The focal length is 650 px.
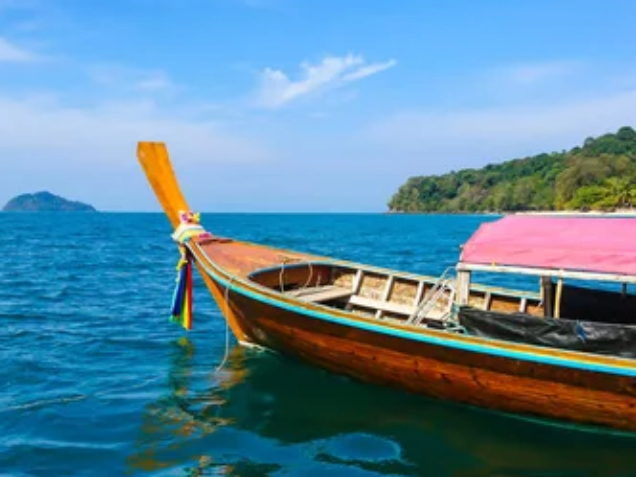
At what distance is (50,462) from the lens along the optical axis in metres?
8.61

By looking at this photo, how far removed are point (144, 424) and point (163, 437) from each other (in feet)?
2.28

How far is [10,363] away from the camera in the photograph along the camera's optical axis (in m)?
13.5

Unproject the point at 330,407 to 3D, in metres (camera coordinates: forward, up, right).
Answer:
(11.08, -2.91, 0.22)

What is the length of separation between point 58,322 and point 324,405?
988 cm

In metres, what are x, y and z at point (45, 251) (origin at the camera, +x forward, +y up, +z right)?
(44.55, -0.99, -18.32)

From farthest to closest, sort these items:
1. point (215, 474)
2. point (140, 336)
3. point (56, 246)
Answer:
point (56, 246)
point (140, 336)
point (215, 474)

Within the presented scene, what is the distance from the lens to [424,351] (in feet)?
33.5

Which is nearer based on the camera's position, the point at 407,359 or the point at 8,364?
the point at 407,359

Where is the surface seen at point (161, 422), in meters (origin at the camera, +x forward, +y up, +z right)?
(10.33, -2.94, -2.48)

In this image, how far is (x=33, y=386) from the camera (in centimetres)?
1200

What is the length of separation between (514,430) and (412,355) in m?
1.91

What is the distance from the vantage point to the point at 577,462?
8575 millimetres

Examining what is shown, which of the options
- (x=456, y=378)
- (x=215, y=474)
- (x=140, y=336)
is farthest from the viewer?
(x=140, y=336)

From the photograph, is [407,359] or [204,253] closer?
[407,359]

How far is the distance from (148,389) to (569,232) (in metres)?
7.90

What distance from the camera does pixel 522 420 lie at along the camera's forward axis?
10019mm

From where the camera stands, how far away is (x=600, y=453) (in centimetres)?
885

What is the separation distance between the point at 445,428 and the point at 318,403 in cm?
238

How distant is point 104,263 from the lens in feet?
120

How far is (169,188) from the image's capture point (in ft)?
53.0

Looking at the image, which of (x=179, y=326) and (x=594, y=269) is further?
(x=179, y=326)

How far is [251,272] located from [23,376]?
492 centimetres
